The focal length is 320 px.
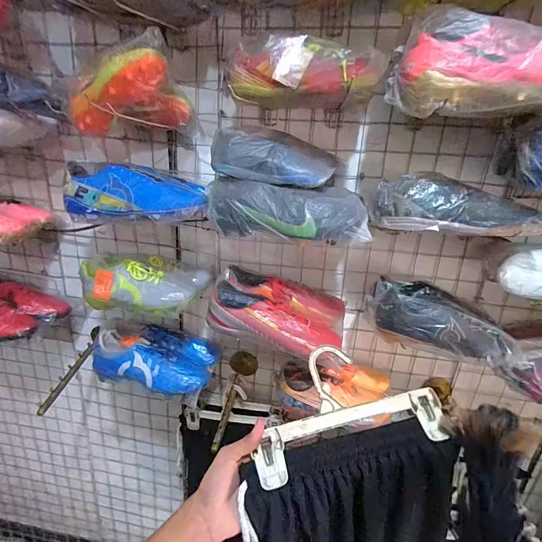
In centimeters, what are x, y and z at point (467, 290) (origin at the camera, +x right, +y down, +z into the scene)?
(43.5, 4.4, 70.4)

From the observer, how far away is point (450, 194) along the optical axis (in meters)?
0.506

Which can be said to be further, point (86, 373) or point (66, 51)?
point (86, 373)

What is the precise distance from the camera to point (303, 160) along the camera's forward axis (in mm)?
548

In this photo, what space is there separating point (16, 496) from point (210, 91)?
1596 mm

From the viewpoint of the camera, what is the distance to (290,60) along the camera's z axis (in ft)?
1.505

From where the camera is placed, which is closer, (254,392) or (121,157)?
(121,157)

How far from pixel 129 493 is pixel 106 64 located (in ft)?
4.214

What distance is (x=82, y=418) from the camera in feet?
3.501

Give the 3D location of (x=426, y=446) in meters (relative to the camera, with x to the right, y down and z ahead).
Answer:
(0.189, 0.213, 0.386)

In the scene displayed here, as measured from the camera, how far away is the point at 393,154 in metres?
0.642

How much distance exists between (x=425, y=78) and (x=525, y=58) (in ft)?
0.388

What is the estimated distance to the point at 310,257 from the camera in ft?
2.412

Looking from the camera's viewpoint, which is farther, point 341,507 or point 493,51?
point 493,51

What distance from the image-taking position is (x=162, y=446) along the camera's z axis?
40.20 inches

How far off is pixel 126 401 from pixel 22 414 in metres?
0.435

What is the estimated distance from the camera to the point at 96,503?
1.163 m

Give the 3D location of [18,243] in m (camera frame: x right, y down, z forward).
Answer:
(-0.654, -0.070, 0.823)

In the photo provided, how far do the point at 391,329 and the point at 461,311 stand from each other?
0.406 ft

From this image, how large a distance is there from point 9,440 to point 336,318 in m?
1.264

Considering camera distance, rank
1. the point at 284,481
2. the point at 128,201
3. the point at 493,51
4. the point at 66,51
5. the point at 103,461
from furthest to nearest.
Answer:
the point at 103,461, the point at 66,51, the point at 128,201, the point at 493,51, the point at 284,481

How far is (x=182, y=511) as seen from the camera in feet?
1.149

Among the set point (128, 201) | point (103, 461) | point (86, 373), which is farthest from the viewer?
point (103, 461)
